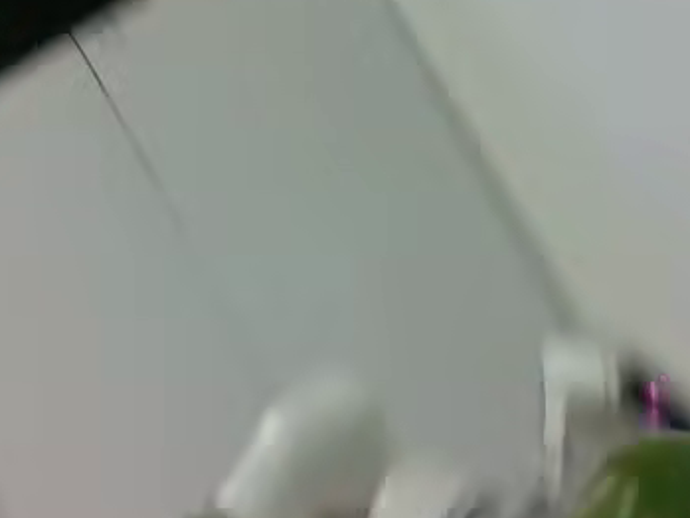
(1) So how far away from us is the spot at (107, 174) in this picture? Report lengths in centimetres. Digits only.
Solution: 126
(2) Tell me how far into the scene the spot at (169, 20) sits, measured from the camera. Report lengths in centimetres. Digits only.
Solution: 130
(3) Estimate how far the spot at (169, 20) lies from the spot at (433, 309) in the physical scene. Report lengths in centimetres. Digits only.
Solution: 43
(4) What's the depth to the spot at (433, 309)? Report lengths in centimetres. Digits only.
Solution: 123
(5) Give me the depth of the spot at (428, 422). Report lengths in centimetres. Digits only.
Solution: 120
(6) Work out how far the spot at (216, 299) is from the spot at (107, 174). Report lengths in centimetres. Digits only.
Solution: 18
(7) Depth estimate for the spot at (216, 299), please. Report lengths in centimetres. Digits only.
Solution: 123
